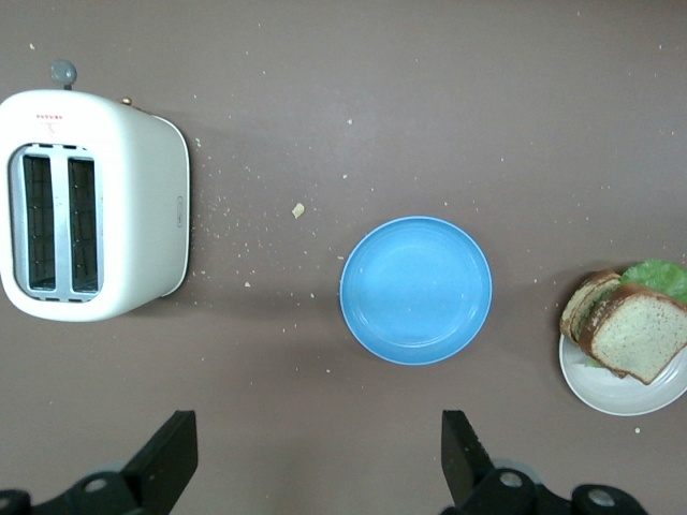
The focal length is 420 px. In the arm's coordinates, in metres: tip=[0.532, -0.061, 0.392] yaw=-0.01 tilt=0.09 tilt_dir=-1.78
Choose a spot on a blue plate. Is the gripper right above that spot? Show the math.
Blue plate: pixel (415, 279)
Where the gripper would land: (344, 257)
Gap right in the picture ~ 0.095 m
Gap up in the picture ~ -0.030 m
Picture right, in the arm's axes = (cos(yaw), sin(yaw)) = (cos(-0.01), sin(-0.01)) = (1.000, -0.010)
Picture up, in the arm's axes = (-sin(yaw), cos(yaw)) = (0.010, 1.000)
Move = gap right * picture right + gap up * picture up = 0.095 * (1.000, -0.010) + (-0.030) * (0.010, 1.000) = (0.095, -0.031) m
Target = tip + move = (0.532, -0.061) + (0.095, -0.031) = (0.627, -0.092) m
Distance to move = sqrt(0.095**2 + (-0.031)**2) = 0.100 m
Lined up (within 0.02 m)? 0.100 >= 0.02, so no
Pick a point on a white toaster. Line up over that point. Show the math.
White toaster: pixel (93, 168)
Where the gripper would land: (344, 257)
Gap right in the picture ~ -0.241 m
Gap up in the picture ~ 0.116 m
Picture right, in the arm's axes = (cos(yaw), sin(yaw)) = (cos(-0.01), sin(-0.01)) = (1.000, -0.010)
Picture up, in the arm's axes = (-sin(yaw), cos(yaw)) = (0.010, 1.000)
Move = gap right * picture right + gap up * picture up = -0.241 * (1.000, -0.010) + 0.116 * (0.010, 1.000) = (-0.240, 0.118) m
Target = tip + move = (0.532, -0.061) + (-0.240, 0.118) = (0.292, 0.057) m
Distance to move = sqrt((-0.240)**2 + 0.118**2) = 0.267 m
Lined up before moving (within 0.02 m)? 0.267 >= 0.02, so no
